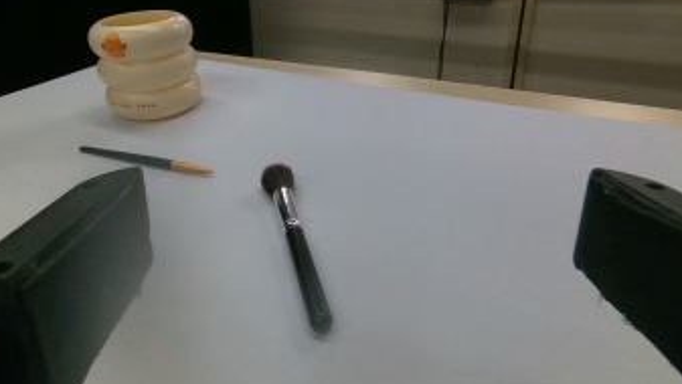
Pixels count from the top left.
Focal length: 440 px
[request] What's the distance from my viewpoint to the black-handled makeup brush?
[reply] 0.259 m
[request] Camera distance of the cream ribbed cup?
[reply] 0.432 m
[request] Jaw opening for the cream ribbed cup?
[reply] 0.098 m
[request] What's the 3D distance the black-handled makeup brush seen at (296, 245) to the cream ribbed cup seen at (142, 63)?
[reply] 0.276 m
